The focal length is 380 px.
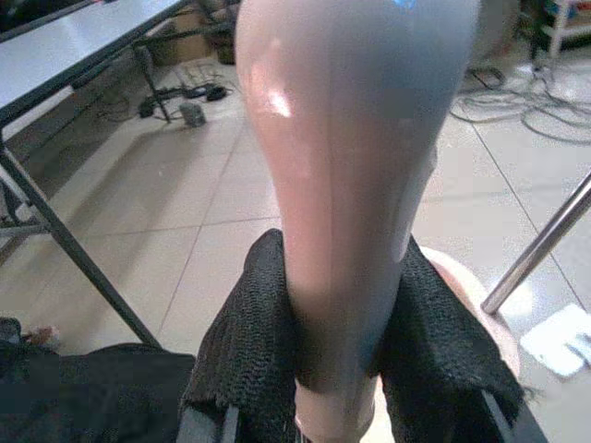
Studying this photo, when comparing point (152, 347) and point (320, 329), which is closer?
point (320, 329)

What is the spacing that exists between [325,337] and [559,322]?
37.87 inches

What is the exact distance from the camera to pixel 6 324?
0.934m

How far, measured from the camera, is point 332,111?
2.47 inches

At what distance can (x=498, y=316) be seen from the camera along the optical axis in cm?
42.9

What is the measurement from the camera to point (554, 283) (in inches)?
35.23

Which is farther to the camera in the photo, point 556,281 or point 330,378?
point 556,281

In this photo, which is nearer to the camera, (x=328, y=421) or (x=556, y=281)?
(x=328, y=421)

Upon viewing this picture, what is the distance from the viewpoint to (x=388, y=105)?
2.44 inches

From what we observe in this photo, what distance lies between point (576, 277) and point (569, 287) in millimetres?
38

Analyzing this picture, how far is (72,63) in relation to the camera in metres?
0.790

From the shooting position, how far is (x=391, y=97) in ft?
0.202

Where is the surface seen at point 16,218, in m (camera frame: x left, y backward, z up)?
(0.536, -0.708, 0.010)

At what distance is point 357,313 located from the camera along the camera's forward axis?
6.2 centimetres

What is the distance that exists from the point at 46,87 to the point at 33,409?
1.954 feet

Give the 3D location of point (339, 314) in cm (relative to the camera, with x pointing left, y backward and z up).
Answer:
(-0.6, -6.2, -1.5)

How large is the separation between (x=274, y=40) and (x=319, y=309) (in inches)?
1.77
